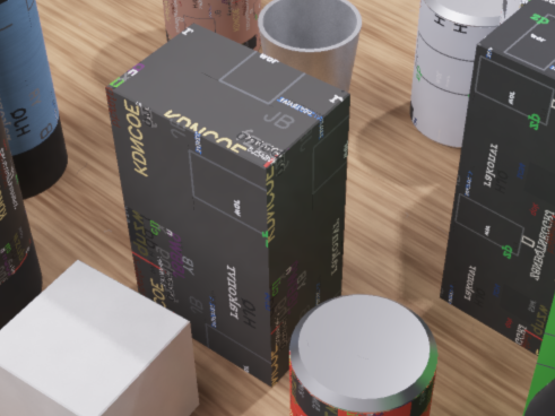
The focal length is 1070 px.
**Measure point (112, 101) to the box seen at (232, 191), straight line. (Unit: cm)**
7.8 centimetres.

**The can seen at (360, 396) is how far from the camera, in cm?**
45.3 centimetres.

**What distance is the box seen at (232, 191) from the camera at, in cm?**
51.2 centimetres.

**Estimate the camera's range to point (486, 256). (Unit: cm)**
59.8 centimetres.

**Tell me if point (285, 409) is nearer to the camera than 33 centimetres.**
No.

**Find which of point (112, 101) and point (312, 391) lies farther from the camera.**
Point (112, 101).

